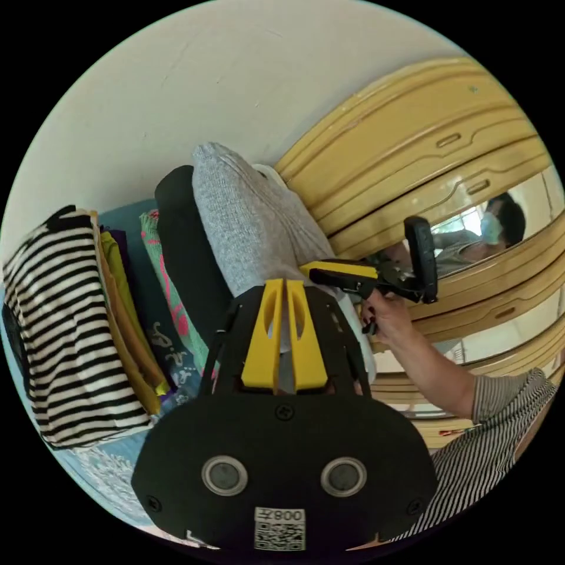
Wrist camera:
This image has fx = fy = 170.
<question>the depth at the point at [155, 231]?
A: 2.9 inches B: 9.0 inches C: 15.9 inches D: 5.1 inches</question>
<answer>B</answer>
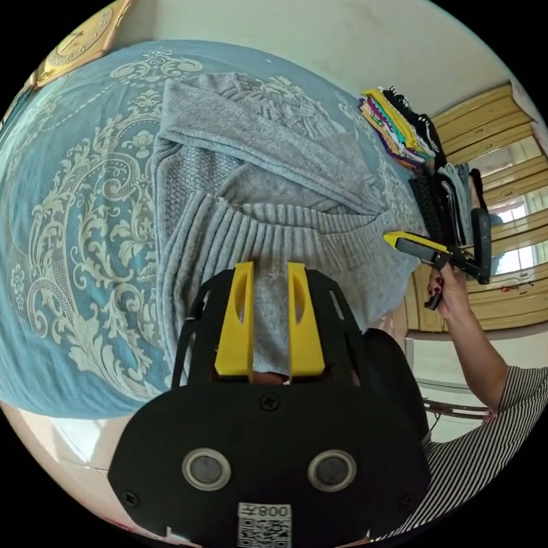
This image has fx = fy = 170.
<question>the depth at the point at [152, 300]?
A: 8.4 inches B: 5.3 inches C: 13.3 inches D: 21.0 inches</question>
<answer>B</answer>
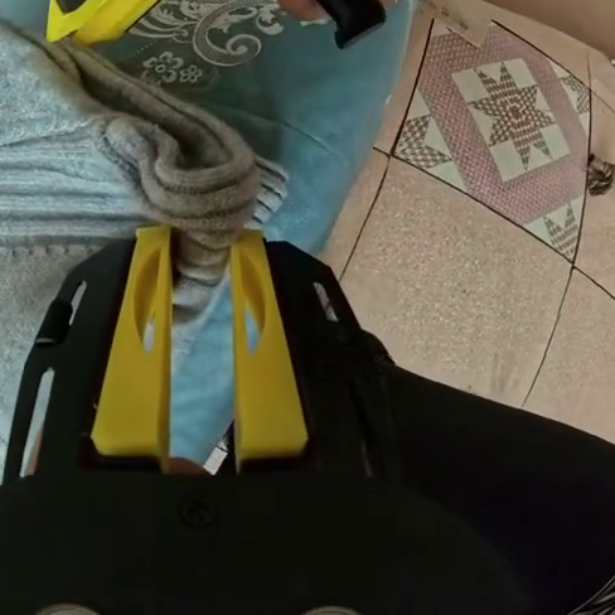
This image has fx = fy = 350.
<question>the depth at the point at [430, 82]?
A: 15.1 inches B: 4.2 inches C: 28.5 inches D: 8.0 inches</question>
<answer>C</answer>
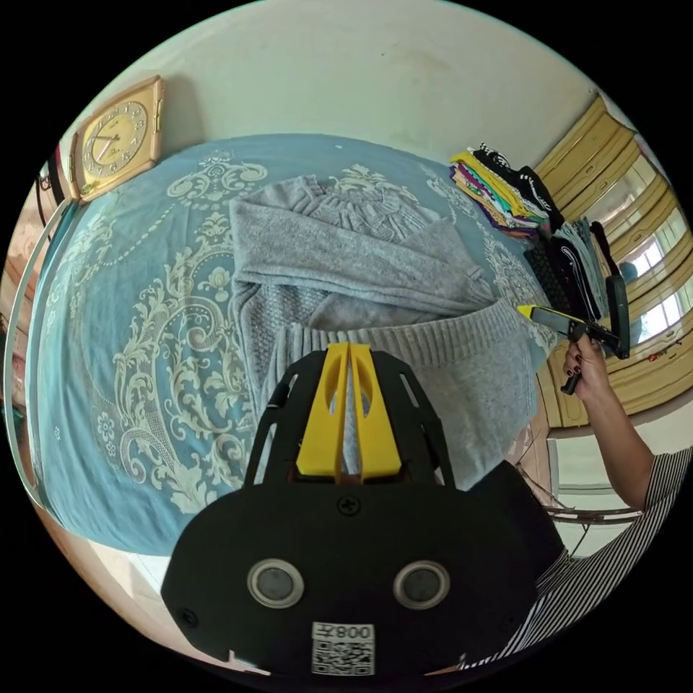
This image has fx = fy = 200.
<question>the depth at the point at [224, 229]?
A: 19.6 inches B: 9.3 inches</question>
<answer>B</answer>
